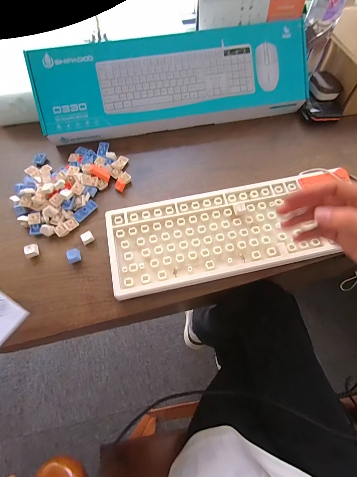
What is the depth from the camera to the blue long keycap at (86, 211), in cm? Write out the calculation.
Edges: (75, 219), (95, 202)
Actual size parallel to the image plane ≈ 4.5 cm
Size in pixels = sqrt((95 - 75)^2 + (219 - 202)^2) = 26 px
Focal length ≈ 230 px
Depth = focal length * actual size / size in pixels = 230 * 4.5 / 26 = 39.8 cm
